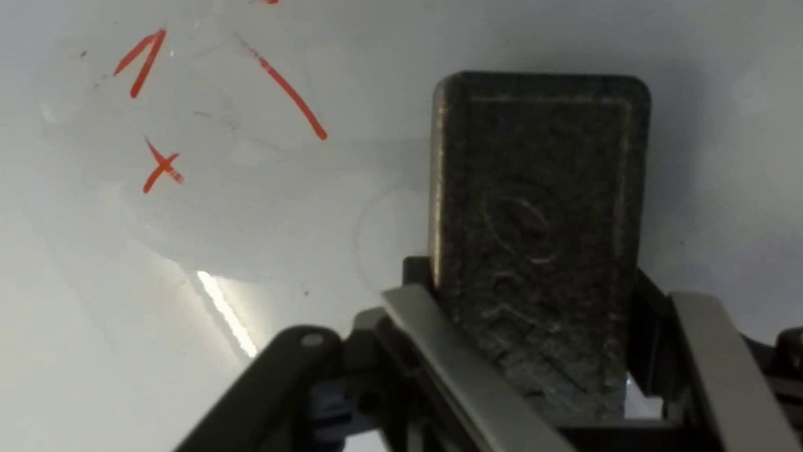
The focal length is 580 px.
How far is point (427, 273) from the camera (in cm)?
15.2
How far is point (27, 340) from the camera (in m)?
0.221
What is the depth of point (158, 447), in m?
0.213
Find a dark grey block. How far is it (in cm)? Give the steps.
Location: (539, 135)
Edges: (430, 238), (636, 253)
Span in the image = sqrt((636 - 430)^2 + (253 - 238)^2) = 207 px
Physical span: about 5.0 cm
Distance from the camera = focal length * physical span / span in the image = 580 * 5.0 / 207 = 14.0 cm
